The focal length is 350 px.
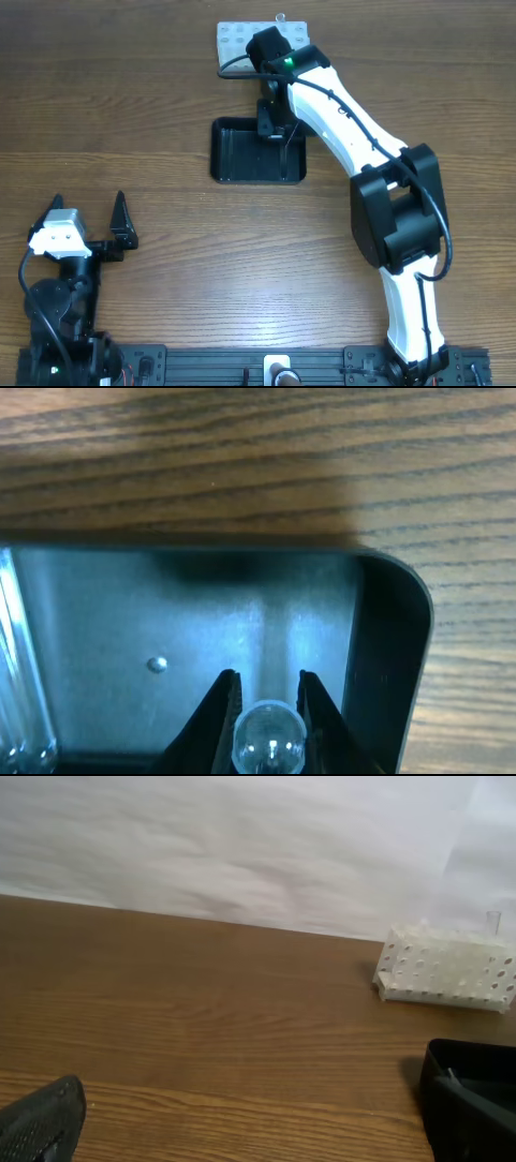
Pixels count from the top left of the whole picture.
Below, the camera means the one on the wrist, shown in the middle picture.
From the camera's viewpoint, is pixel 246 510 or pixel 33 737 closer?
pixel 246 510

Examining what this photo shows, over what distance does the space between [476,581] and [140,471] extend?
0.433ft

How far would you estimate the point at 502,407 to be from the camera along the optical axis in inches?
4.44

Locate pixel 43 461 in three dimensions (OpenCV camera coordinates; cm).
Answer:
(-7.3, -4.1, 12.2)

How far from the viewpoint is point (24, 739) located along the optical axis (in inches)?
6.36

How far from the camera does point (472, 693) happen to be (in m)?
0.152

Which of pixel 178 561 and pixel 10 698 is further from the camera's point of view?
pixel 10 698

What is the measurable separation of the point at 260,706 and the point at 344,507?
7.7 cm

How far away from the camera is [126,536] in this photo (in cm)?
13.0

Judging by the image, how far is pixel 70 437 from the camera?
11.9 cm

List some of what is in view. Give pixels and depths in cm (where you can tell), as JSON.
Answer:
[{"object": "tray floor", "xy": [195, 634], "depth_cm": 14.3}, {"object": "clear test tube", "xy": [269, 737]}]

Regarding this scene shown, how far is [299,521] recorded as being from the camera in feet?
0.416

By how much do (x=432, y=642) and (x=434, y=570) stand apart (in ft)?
0.105

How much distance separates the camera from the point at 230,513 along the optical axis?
12.6 cm

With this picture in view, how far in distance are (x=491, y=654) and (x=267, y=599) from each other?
0.325ft

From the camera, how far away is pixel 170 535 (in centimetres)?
13.0

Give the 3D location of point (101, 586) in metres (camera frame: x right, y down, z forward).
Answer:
(-0.060, 0.002, 0.137)

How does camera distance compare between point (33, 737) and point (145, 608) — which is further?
point (33, 737)
